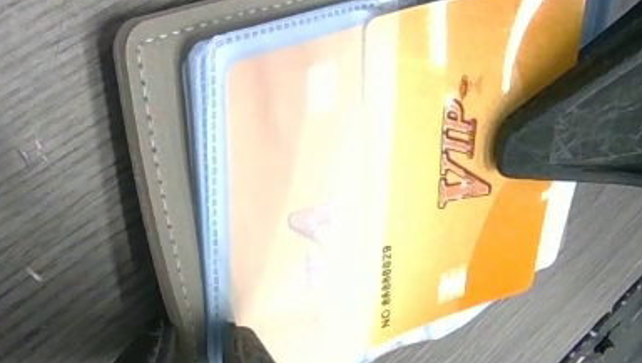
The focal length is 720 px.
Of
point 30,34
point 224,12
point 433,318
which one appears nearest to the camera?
point 30,34

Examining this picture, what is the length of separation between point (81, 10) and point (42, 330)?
5.7cm

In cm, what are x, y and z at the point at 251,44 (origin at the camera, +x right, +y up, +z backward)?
(-1.3, 2.5, -13.7)

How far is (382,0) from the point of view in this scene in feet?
0.521

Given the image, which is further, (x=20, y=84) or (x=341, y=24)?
(x=341, y=24)

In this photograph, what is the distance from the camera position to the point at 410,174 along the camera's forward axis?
177 mm

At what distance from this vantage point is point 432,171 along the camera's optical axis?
0.181 m

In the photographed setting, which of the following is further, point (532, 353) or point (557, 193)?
point (532, 353)

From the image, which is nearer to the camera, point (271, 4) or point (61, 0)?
point (61, 0)

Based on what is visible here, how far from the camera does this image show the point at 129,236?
134 mm

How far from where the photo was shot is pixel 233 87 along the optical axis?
0.137 metres

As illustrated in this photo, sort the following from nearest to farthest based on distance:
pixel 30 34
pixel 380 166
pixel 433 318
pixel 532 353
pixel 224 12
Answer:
pixel 30 34
pixel 224 12
pixel 380 166
pixel 433 318
pixel 532 353

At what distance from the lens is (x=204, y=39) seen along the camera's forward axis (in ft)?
0.432

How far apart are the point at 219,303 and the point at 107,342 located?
0.025 meters

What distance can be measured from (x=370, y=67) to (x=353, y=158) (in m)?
0.020

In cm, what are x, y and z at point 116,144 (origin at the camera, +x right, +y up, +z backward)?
(-3.7, 0.7, -12.6)

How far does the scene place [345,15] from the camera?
0.151 meters

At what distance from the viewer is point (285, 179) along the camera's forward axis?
15.2cm

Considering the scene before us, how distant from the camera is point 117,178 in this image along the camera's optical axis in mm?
128

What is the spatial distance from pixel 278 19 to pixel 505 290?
0.118 meters

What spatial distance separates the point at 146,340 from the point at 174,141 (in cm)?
3.7

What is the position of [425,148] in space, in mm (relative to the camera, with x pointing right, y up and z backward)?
(24, 8, -176)

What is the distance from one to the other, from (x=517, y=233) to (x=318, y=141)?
83 millimetres
